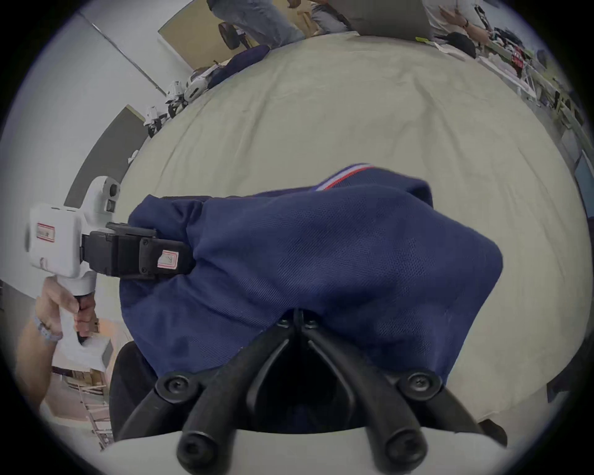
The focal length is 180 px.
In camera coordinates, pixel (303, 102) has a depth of 19.7 centimetres.
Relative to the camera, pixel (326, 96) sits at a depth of 18.7 centimetres.
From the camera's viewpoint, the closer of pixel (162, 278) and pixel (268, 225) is pixel (268, 225).
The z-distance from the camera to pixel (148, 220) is 14.3 centimetres.
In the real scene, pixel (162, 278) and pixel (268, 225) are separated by 12.9 centimetres, point to point.
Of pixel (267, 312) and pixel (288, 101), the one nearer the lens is pixel (267, 312).
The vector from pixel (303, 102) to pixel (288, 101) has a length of 3.1 centimetres.
